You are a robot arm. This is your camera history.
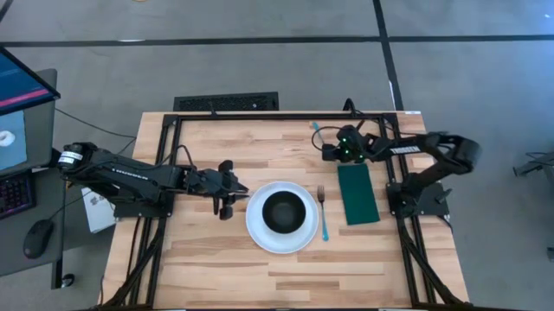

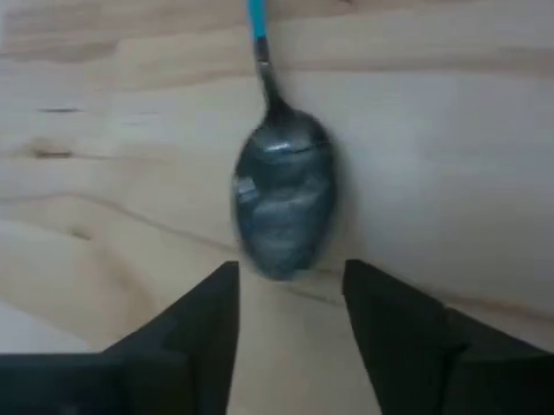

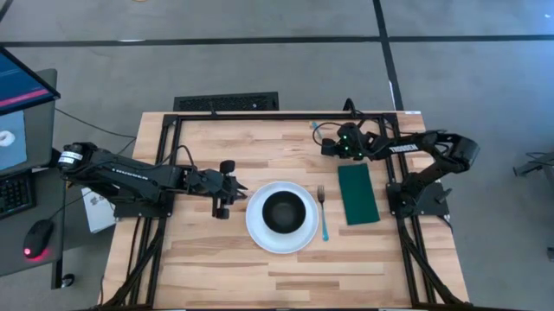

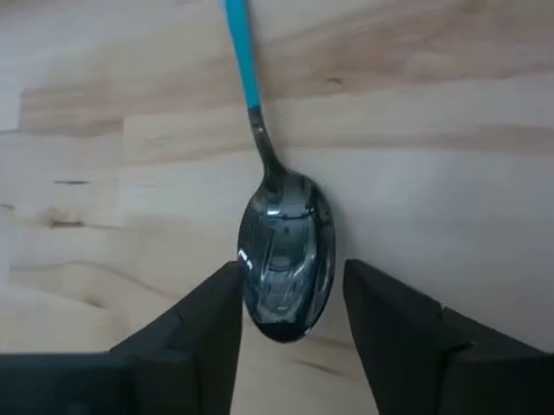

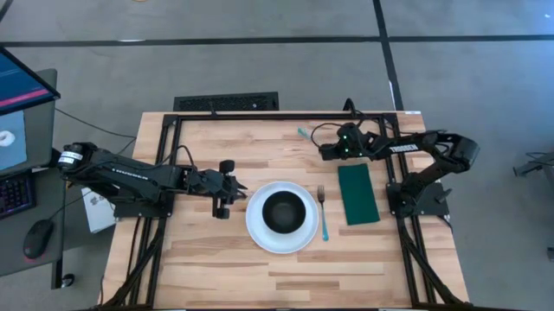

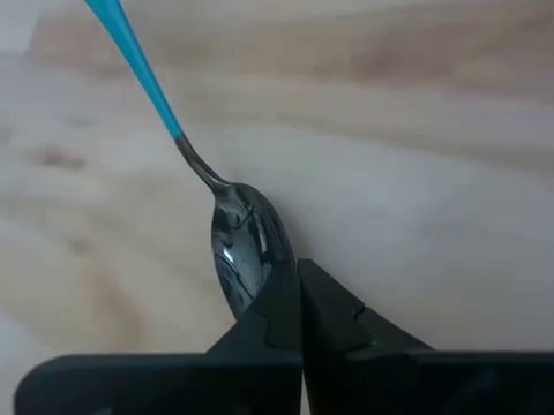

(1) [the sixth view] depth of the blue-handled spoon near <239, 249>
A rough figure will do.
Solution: approximately 11 centimetres
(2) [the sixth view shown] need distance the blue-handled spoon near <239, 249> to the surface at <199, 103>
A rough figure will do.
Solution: approximately 7 centimetres
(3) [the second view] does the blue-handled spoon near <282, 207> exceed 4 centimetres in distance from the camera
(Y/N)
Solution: Y
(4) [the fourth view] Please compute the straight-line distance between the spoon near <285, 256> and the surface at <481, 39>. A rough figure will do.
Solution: approximately 8 centimetres
